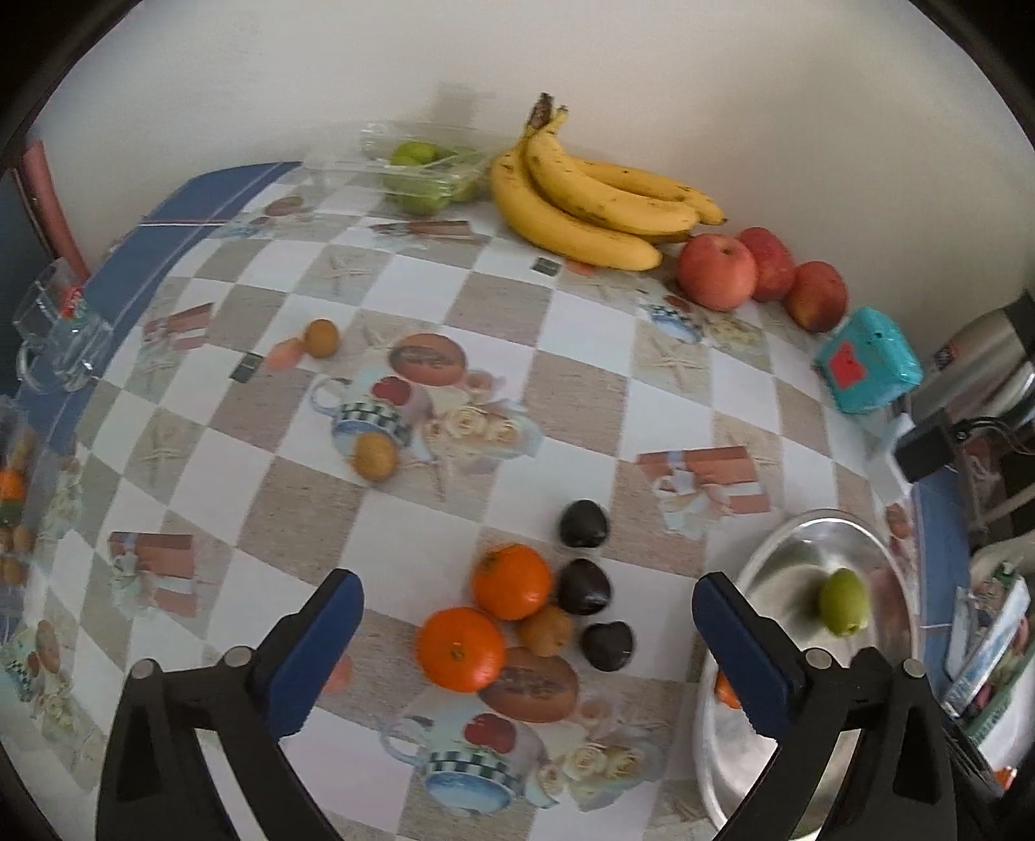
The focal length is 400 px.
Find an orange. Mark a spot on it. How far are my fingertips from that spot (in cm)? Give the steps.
Where the fingertips would meet: pixel (523, 559), depth ≈ 13.1 cm
Orange: pixel (512, 582), depth ≈ 16.6 cm
Forward = object depth − fingertip depth = 16.6 − 13.1 = 3.5 cm
Right of the fingertips ≈ -0.5 cm
Down from the fingertips ≈ 2.0 cm
Straight-line distance = √(forward² + right² + down²) = √(3.5² + (-0.5)² + 2.0²) = 4.1 cm
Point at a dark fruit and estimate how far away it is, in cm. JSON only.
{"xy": [583, 588], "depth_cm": 17.9}
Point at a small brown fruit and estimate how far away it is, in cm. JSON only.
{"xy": [548, 629], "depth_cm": 16.8}
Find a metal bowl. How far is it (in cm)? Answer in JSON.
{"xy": [781, 579], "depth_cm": 21.1}
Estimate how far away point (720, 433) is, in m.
0.25
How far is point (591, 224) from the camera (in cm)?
28.6
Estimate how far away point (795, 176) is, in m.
0.27
